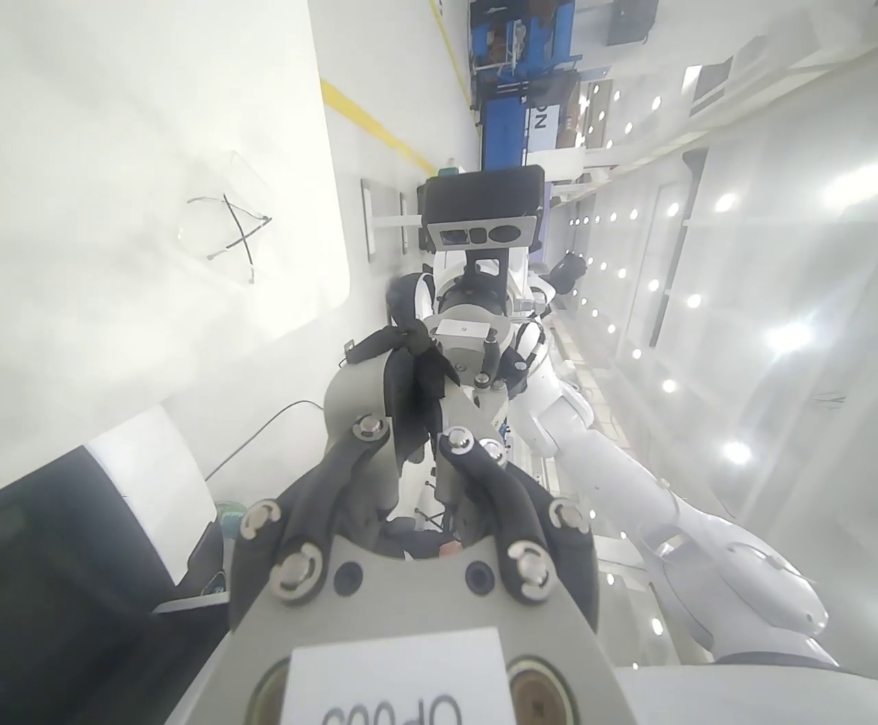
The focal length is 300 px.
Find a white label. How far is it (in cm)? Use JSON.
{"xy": [449, 678], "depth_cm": 4.6}
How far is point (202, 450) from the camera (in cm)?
104.8
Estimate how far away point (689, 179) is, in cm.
483.0
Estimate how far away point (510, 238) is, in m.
0.181
